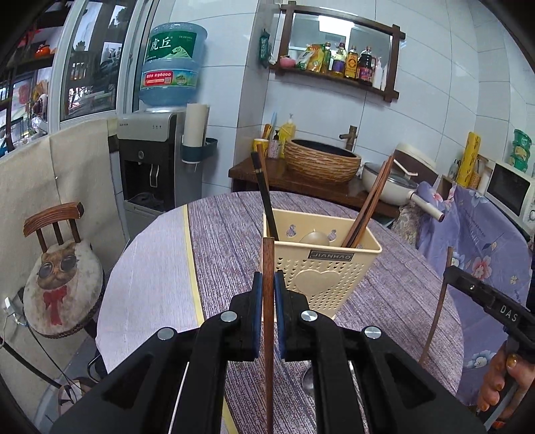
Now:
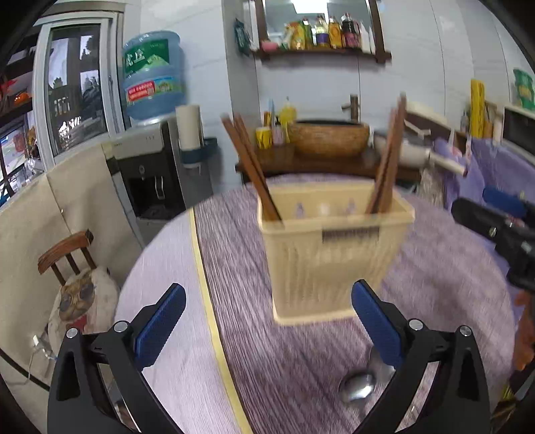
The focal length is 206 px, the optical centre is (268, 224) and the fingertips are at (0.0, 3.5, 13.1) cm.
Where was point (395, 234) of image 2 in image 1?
[365, 261]
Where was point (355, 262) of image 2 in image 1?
[329, 278]
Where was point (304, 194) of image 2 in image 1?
[297, 216]
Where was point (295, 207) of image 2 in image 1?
[289, 226]
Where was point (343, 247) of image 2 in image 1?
[322, 264]
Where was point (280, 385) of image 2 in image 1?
[254, 371]
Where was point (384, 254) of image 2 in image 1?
[352, 276]
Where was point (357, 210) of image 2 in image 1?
[337, 238]
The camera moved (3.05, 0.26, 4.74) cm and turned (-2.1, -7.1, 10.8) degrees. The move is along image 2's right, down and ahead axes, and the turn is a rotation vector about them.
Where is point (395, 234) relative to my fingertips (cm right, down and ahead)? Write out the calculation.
Match in image 1: (365, 261)
Lens distortion: too large to triangulate
Depth: about 15.8 cm
Right of the camera: about 11.4 cm
Down from the camera: about 0.9 cm
Offset = (right, down, depth) - fingertips = (11.4, 0.9, 15.8) - (0.0, 3.5, 13.1) = (11.4, -2.6, 2.7) cm
Between the fingers? no
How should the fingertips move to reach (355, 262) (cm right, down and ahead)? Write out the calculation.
Match in image 1: (329, 278)
Lens distortion: too large to triangulate
Depth: about 17.5 cm
Right of the camera: about 8.0 cm
Down from the camera: about 3.5 cm
Offset = (right, down, depth) - fingertips = (8.0, 3.5, 17.5) - (0.0, 3.5, 13.1) = (8.0, 0.0, 4.4) cm
Between the fingers? no
